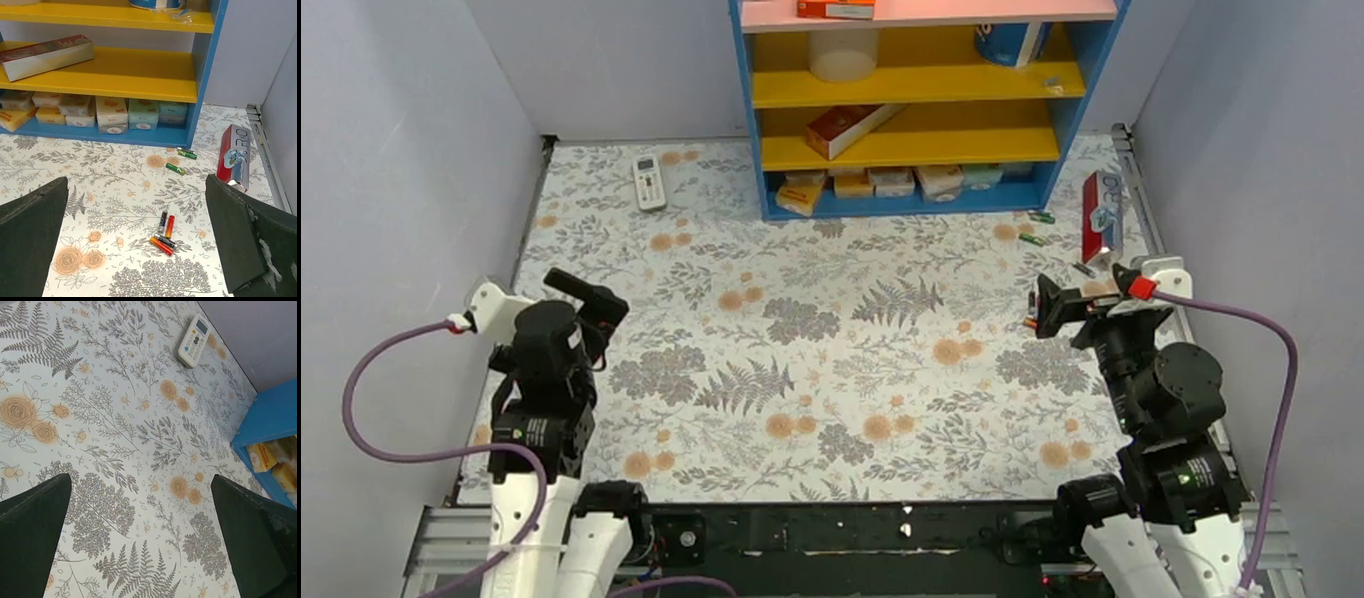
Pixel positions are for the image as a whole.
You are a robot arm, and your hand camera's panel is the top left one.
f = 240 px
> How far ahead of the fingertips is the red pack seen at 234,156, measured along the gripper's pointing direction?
Something like 23.7 cm.
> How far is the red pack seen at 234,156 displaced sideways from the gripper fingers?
Best guess: 20.0 cm right.
